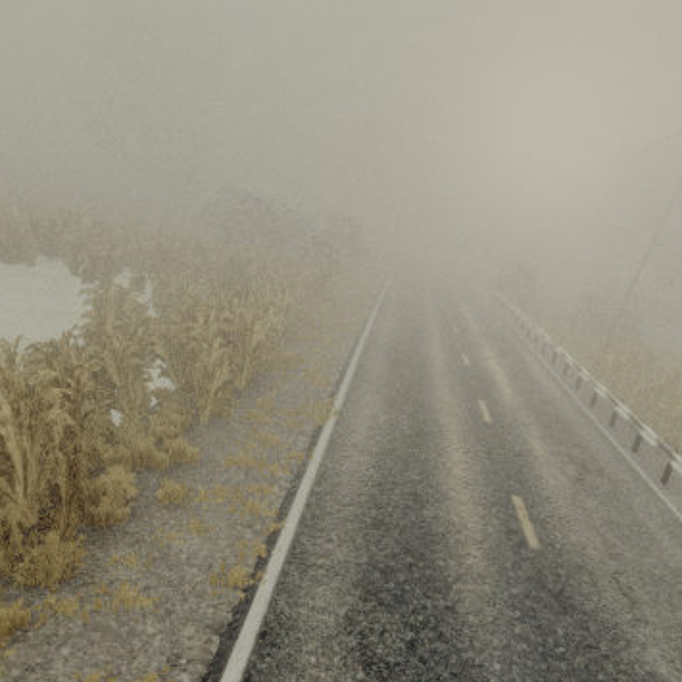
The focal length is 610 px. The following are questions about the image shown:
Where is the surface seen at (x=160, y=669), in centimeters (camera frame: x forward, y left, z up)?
(578, 171, -315)

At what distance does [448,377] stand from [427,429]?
512cm

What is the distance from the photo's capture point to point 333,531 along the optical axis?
847 centimetres

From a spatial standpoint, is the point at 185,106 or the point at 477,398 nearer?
the point at 477,398

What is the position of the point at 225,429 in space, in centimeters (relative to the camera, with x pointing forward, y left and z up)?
(1170, 215, -172)

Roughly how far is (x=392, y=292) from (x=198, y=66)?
34.3m

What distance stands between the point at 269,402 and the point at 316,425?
1.14 meters

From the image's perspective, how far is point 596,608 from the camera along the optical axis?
25.2ft

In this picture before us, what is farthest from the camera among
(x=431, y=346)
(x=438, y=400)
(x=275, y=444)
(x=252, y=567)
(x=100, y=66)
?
(x=100, y=66)

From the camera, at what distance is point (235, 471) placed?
1008 cm

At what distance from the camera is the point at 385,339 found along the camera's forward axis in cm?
2193

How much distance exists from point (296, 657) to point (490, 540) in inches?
157

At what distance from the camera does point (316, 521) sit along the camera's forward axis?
341 inches

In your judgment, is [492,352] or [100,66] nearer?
[492,352]

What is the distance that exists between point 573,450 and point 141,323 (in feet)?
35.3

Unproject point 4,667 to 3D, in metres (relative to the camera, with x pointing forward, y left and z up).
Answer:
(5.37, 2.92, -2.87)

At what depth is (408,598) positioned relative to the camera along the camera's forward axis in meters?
7.19

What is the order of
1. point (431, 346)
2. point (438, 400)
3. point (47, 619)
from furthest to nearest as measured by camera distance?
point (431, 346) > point (438, 400) > point (47, 619)

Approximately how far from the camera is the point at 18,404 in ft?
23.7

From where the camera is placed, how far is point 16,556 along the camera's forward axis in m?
6.94

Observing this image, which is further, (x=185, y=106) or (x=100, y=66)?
(x=185, y=106)
